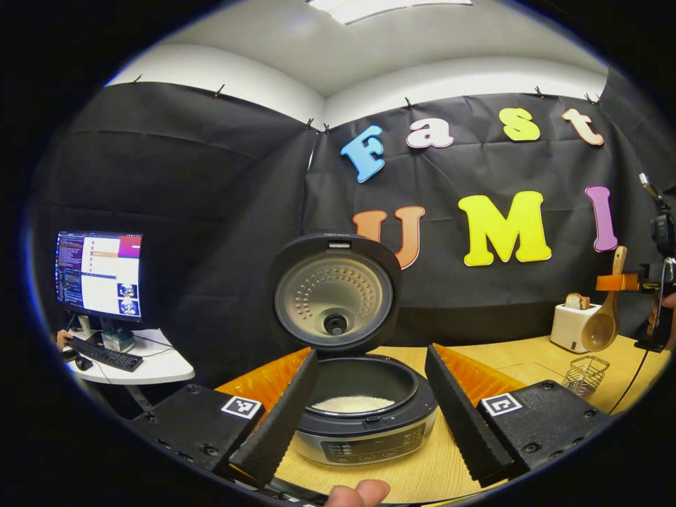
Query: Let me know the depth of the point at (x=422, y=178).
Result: Approximately 31.9 inches.
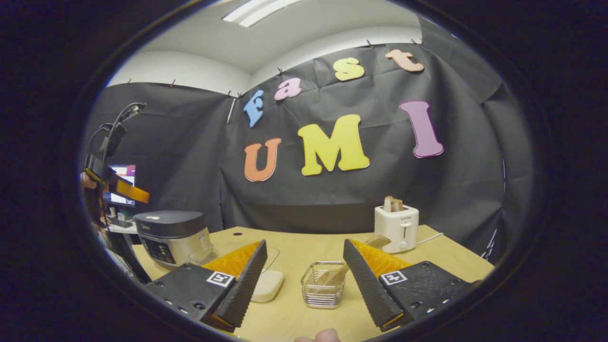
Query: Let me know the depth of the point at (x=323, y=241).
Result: Approximately 25.8 inches.
